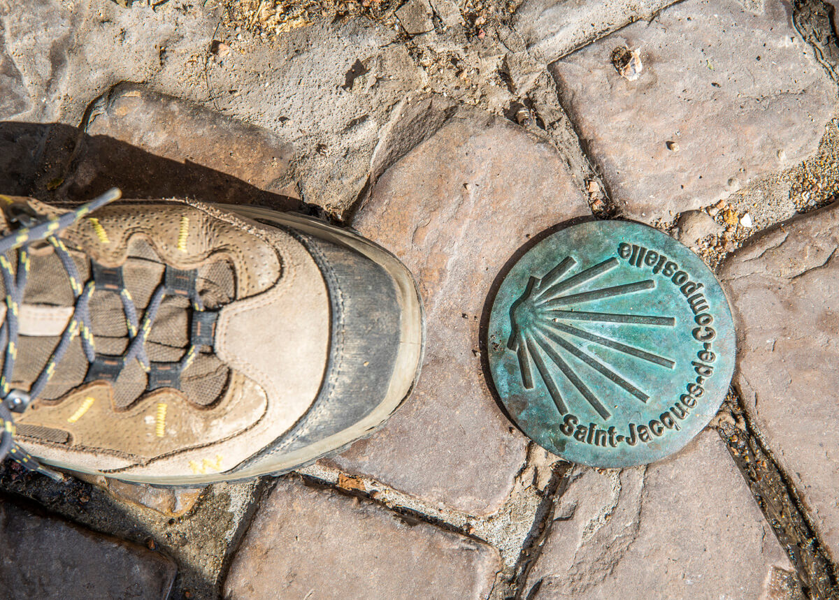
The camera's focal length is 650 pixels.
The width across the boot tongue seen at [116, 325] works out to 6.8 centimetres.
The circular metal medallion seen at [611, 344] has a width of 10.0 centimetres.
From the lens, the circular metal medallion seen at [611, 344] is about 26.3 centimetres away.
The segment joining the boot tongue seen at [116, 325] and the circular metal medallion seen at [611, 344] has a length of 18.5 centimetres.
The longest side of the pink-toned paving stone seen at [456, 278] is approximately 16.6 centimetres.
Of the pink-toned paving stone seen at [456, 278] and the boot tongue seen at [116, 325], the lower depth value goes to the boot tongue.
